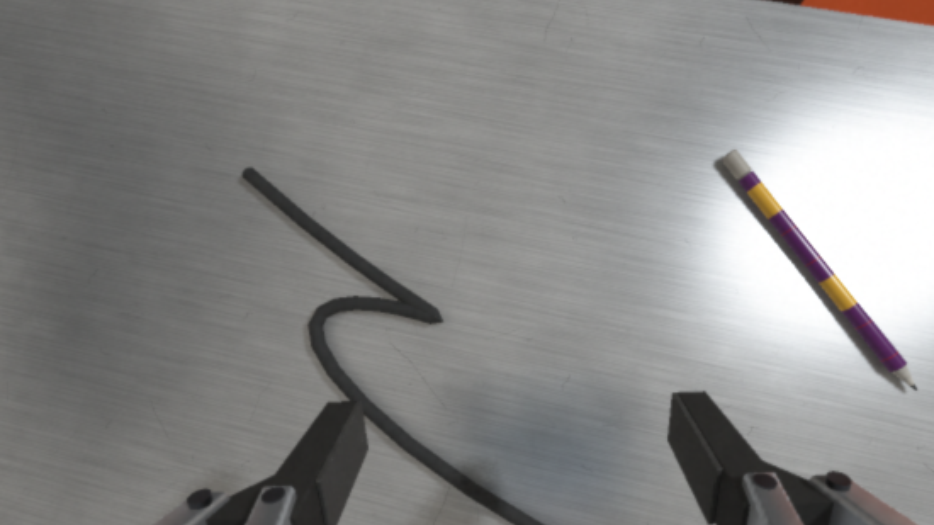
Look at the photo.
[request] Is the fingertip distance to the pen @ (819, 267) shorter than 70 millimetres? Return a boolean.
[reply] false
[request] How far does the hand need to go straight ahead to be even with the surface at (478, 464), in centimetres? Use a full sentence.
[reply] The approach-axis offset between the TCP and the surface at (478, 464) is 6.7 centimetres.
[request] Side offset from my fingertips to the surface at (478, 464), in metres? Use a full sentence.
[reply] Compared with the fingertips, the surface at (478, 464) sits off to the side by 0.017 metres to the left.
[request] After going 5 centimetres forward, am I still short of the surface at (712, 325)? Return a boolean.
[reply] true
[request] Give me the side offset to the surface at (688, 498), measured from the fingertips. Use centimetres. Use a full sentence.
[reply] Seen from the wrist camera, the surface at (688, 498) is offset from the fingertips by 7.6 centimetres to the right.
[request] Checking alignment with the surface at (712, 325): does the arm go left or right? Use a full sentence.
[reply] To bring the tool in line with the surface at (712, 325), nudge it right.
